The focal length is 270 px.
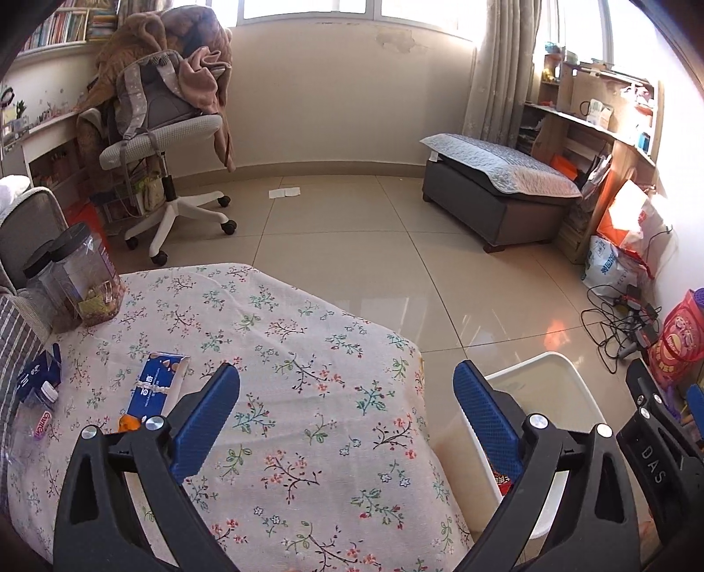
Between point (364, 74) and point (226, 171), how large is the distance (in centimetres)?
106.3

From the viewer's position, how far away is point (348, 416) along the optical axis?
0.254 meters

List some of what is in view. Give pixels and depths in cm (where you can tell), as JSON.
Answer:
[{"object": "pink label", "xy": [42, 425]}, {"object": "flat blue-and-white paper carton", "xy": [156, 387], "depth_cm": 24.9}, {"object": "small orange scrap", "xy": [129, 423]}, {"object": "dark blue box", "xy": [38, 374]}]

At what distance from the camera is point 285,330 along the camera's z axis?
1.199 ft

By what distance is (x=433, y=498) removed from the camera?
0.189m

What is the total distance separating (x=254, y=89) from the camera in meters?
1.209

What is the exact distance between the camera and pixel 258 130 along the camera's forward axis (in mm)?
1397

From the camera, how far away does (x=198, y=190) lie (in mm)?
1473

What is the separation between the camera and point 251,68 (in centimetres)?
111.1

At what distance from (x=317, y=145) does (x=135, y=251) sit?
1207mm

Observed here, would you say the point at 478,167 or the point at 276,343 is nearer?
the point at 276,343

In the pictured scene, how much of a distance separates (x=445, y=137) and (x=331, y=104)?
2.368 feet

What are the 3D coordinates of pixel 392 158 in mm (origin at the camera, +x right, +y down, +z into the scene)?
(296, -870, 1603)

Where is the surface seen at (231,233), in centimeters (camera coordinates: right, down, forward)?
(-48.2, -24.1, 104.7)

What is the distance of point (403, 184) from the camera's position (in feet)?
5.055

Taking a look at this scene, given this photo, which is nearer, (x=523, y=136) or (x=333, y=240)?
(x=333, y=240)

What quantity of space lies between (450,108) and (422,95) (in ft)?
0.685

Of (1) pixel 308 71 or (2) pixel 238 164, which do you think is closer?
(1) pixel 308 71
